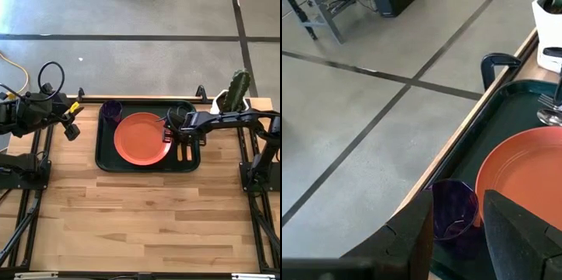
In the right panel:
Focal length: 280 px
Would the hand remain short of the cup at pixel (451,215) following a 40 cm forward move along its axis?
no
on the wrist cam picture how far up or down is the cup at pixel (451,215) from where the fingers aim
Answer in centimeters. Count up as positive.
-18.7
